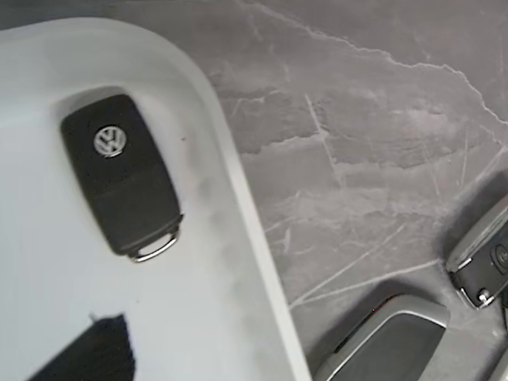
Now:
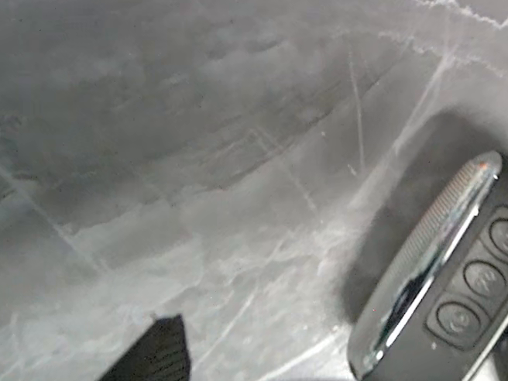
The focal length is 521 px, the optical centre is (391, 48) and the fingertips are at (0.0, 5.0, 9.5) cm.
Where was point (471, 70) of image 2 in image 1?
out of view
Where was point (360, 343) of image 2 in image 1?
[453, 260]
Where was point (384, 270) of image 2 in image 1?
[463, 234]
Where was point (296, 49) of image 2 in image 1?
[447, 119]
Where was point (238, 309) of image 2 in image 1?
[395, 230]
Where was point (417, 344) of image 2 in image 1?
[484, 262]
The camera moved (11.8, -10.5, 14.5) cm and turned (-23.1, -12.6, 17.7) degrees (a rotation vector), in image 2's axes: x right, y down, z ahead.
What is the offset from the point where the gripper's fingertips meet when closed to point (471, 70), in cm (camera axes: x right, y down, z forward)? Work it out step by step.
Same point in image 1: out of view, so can't triangulate
Estimated depth: about 15.1 cm
Right of the camera = (x - centre x) * depth / focal length = (471 - 391) * 15.1 / 521 = 2.3 cm
Down from the camera = (y - centre y) * depth / focal length = (70 - 48) * 15.1 / 521 = 0.6 cm
From the fingertips = (right, down, depth) - fingertips = (2.3, 0.6, 15.1) - (0.0, 5.0, 9.5) = (2.3, -4.4, 5.6) cm
Between the fingers? no
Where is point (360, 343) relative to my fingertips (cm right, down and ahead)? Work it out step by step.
Same point in image 1: (453, 260)
Lens distortion: small
Corrected for the turn = (453, 260) rotated by (23.1, 12.6, -17.7) degrees = (596, 1)
Parallax in y = 1 - 343 = -342 px
Pixels from centre = 1 - 48 = -47 px
Depth = (focal length * move down - pixels from centre * move ahead) / parallax = (521 * (-10.5) - (-47) * 14.5) / (-342) = (-5470.5 - (-681.5)) / (-342) = -4789 / (-342) = 14.0 cm
Right of the camera: about -0.8 cm
Down from the camera: about 7.4 cm
From the fingertips = (right, down, depth) - fingertips = (-0.8, 7.4, 14.0) - (0.0, 5.0, 9.5) = (-0.8, 2.4, 4.5) cm
Between the fingers? no
